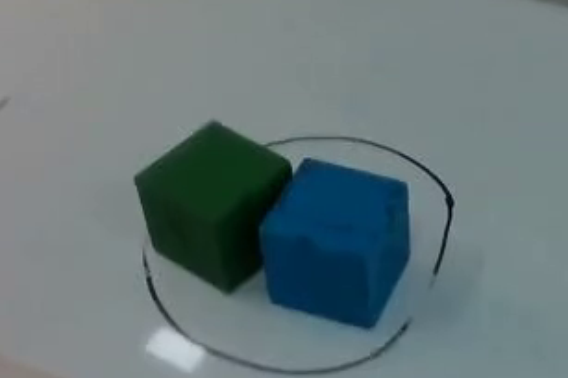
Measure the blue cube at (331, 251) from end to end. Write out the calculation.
True size ≈ 6.6 cm
Edges: (314, 314), (355, 170)
Size in the image = √((355 − 314)² + (314 − 170)²) = 150 px
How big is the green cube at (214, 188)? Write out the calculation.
True size ≈ 6.3 cm
Edges: (177, 262), (241, 137)
Size in the image = √((241 − 177)² + (262 − 137)²) = 140 px
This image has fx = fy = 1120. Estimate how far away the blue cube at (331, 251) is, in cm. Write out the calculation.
Distance = focal length × true size / size in the image = 1120 × 6.6 / 150 = 49.3 cm
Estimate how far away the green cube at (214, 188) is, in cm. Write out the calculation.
Distance = focal length × true size / size in the image = 1120 × 6.3 / 140 = 50.4 cm
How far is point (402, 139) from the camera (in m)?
0.58
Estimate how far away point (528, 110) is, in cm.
60.2
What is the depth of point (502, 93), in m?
0.61
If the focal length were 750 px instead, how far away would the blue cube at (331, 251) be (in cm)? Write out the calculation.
Distance = focal length × true size / size in the image = 750 × 6.6 / 150 = 33.0 cm
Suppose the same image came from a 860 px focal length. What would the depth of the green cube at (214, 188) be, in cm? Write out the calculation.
Distance = focal length × true size / size in the image = 860 × 6.3 / 140 = 38.7 cm
